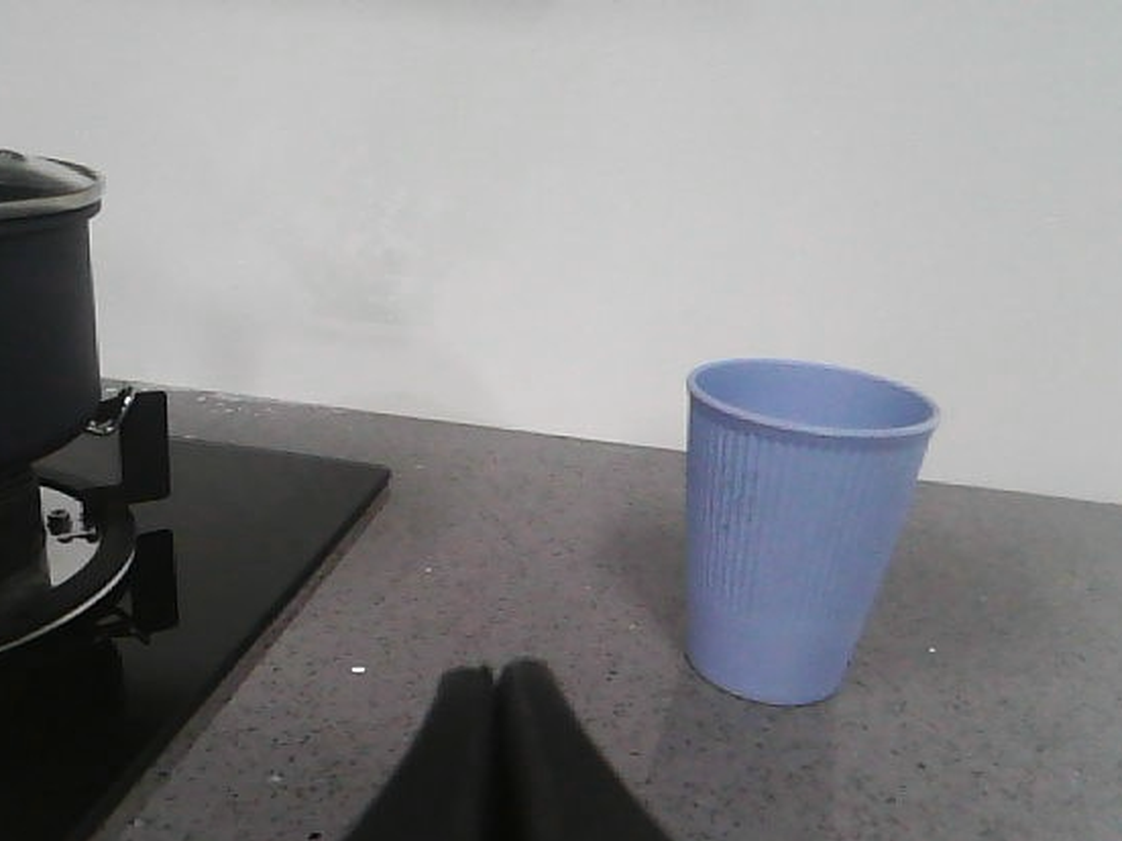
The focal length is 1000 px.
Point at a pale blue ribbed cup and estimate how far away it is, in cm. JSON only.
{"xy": [805, 449], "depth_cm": 30.1}
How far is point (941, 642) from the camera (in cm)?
40.3
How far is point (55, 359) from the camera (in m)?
0.340
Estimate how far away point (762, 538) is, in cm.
32.0
